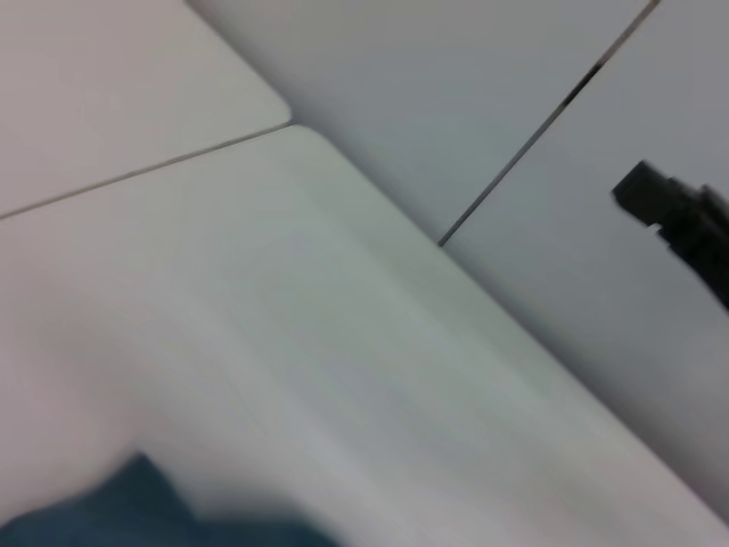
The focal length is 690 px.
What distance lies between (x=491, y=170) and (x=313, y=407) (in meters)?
0.260

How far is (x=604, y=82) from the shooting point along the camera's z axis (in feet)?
1.640

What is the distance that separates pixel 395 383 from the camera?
1.597 ft

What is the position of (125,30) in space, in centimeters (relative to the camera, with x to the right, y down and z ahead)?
(-19.4, -20.8, 59.0)

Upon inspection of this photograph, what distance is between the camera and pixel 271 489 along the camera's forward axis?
38.3 centimetres

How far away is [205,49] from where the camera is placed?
63.6cm

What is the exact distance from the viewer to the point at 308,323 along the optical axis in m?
0.480

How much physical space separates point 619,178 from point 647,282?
0.086 m

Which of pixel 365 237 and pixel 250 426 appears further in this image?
pixel 365 237

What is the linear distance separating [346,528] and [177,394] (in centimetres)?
12.1

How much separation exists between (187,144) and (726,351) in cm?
44.2

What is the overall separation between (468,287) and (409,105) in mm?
166

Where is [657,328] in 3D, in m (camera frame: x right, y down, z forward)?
(0.239, 0.041, 0.556)

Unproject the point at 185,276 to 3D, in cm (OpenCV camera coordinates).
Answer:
(-11.1, -0.1, 44.9)

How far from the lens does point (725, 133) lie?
1.553 feet

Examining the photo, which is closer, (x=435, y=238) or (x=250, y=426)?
(x=250, y=426)

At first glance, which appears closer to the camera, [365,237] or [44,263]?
[44,263]

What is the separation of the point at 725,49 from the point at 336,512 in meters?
0.381

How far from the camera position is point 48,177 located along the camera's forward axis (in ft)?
1.458

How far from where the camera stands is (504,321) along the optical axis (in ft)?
1.985

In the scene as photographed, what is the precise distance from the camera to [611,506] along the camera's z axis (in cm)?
52.4
